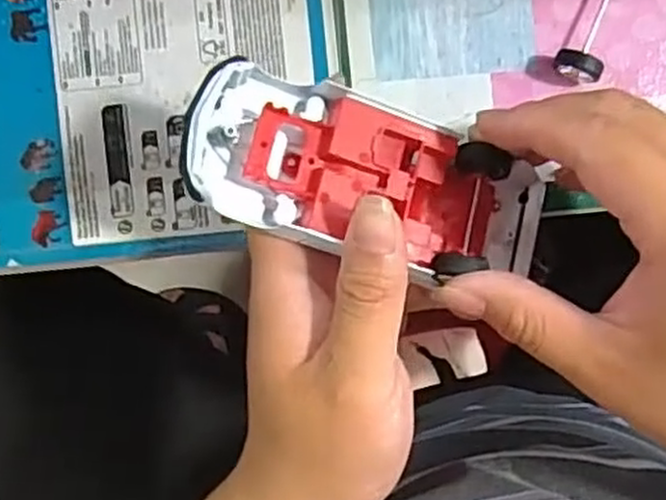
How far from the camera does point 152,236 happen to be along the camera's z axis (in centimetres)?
33.4

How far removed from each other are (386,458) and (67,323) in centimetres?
29.2

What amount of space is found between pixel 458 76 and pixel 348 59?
4.8 cm

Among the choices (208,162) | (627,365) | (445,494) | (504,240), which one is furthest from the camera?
(445,494)

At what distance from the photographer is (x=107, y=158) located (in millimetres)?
331

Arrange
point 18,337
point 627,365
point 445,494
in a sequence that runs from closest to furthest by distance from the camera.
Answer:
point 627,365 < point 445,494 < point 18,337

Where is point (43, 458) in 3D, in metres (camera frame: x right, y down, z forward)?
(-0.173, 0.125, 0.472)

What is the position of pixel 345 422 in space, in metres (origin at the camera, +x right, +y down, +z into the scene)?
(0.004, 0.054, 0.242)

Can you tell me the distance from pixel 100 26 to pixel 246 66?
0.108m

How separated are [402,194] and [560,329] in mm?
69

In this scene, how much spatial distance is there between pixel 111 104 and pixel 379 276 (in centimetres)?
15.7

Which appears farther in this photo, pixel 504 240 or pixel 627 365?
pixel 504 240

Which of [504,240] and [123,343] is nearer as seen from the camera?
[504,240]

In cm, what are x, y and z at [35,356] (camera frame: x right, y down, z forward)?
(-18.0, 6.5, 47.6)

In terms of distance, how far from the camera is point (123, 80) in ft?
1.081

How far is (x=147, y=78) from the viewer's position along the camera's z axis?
0.329m

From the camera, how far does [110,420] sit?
1.587ft

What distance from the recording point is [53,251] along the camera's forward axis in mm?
335

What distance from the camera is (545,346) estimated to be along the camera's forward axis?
0.804 ft

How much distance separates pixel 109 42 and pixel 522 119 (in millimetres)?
184

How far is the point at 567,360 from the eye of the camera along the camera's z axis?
242mm

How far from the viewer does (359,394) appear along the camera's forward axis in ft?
0.791
